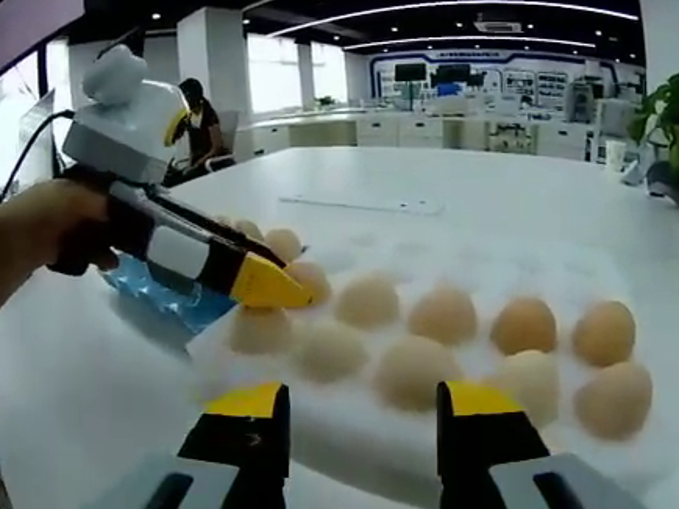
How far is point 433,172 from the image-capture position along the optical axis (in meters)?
0.717

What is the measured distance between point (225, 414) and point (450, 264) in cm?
22.8

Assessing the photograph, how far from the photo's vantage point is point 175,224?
161mm

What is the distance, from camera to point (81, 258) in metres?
0.174

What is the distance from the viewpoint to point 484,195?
1.742ft

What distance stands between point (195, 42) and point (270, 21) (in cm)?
192.9

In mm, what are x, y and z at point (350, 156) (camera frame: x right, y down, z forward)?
(32, -300, 983)

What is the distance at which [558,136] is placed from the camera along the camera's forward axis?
202.7cm

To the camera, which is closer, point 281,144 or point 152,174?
point 152,174

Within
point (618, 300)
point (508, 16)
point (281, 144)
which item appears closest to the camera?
point (618, 300)

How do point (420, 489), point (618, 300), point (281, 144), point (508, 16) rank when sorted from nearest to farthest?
point (420, 489), point (618, 300), point (281, 144), point (508, 16)

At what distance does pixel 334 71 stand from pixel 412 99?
1701 mm

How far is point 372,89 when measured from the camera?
5941 millimetres

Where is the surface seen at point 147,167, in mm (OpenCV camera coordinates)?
(-119, -51, 172)

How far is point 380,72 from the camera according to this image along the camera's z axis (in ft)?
19.040

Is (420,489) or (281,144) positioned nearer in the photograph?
(420,489)

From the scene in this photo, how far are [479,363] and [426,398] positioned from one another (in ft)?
0.142

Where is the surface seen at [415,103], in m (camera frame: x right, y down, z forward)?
(1.354, -2.704, 5.366)

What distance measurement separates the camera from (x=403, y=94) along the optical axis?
5.389 m

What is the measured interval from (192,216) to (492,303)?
224mm

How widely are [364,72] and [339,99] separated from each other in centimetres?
75.0

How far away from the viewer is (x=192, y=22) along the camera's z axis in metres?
3.385

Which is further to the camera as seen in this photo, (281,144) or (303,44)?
(303,44)
